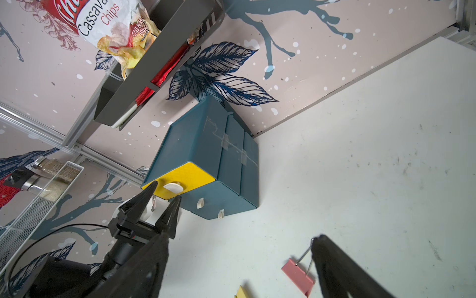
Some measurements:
- Is the gap between the fingertips and the pink binder clip smaller than 170 millimetres?
- No
